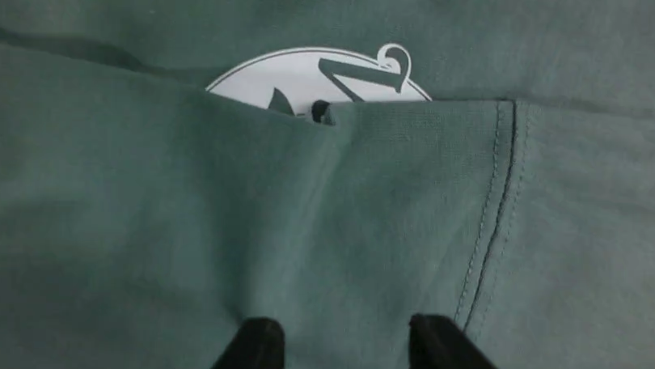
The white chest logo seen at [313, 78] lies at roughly 18.5 cm from the camera.
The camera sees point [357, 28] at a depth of 18.3 cm.
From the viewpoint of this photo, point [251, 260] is 18.7 cm away.
